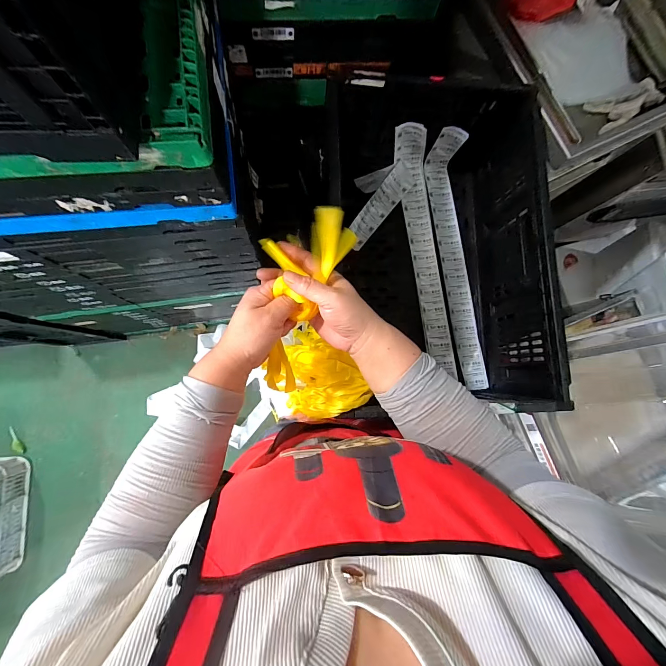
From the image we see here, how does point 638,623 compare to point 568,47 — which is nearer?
point 638,623

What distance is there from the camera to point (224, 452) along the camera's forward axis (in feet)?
1.12

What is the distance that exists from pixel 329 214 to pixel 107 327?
1.11 metres

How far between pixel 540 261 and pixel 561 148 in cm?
24.1

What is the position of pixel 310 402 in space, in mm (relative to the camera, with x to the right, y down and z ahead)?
(-34, 108, 482)

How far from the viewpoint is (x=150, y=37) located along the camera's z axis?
0.32 meters

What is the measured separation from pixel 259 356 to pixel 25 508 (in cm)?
143.4

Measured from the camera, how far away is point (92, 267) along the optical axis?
56.1 cm

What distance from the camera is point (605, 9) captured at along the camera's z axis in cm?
69.7

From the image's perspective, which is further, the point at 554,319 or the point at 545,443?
the point at 545,443

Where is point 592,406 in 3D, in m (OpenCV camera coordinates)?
(0.605, 0.171, 0.720)

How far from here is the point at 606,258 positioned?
1.23m

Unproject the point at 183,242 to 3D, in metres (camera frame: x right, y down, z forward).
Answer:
(-0.253, -0.153, 0.523)

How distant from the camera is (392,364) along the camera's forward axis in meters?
0.34

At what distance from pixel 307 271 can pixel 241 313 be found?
9.3 cm

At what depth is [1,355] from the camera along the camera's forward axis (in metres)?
1.18

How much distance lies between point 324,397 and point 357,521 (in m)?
0.27

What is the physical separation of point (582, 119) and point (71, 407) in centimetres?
178.8

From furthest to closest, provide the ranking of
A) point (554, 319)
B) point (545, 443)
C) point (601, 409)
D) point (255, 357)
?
point (601, 409)
point (545, 443)
point (554, 319)
point (255, 357)

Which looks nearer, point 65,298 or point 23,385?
point 65,298

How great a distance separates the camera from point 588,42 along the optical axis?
0.71 metres

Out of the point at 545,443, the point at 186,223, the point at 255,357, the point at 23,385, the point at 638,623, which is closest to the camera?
the point at 638,623

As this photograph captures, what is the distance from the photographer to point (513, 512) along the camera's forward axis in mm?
213
